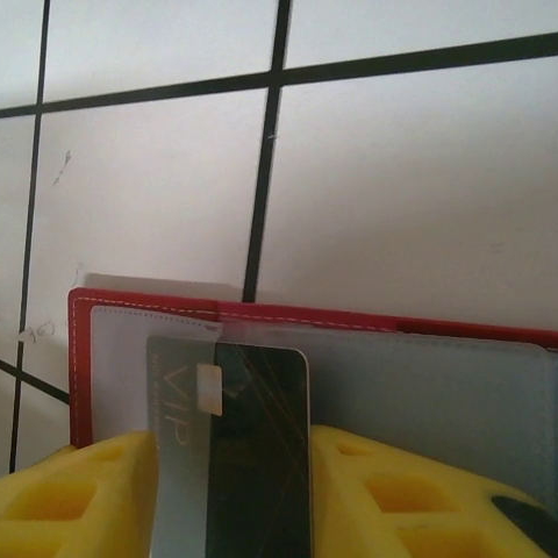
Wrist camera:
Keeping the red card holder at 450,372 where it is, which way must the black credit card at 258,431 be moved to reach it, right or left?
Right
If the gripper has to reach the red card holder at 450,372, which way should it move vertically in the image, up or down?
Up
